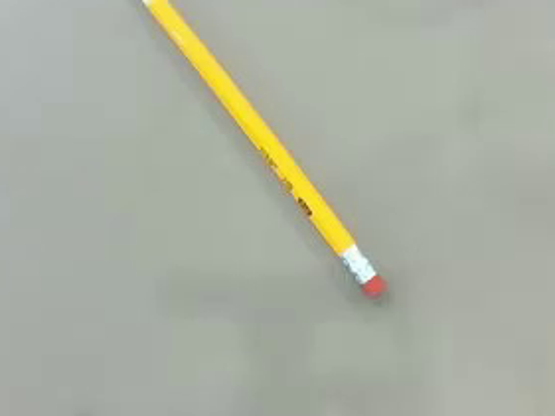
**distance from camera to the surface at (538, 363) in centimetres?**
24

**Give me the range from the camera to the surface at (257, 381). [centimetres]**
25

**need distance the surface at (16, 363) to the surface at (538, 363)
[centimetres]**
19

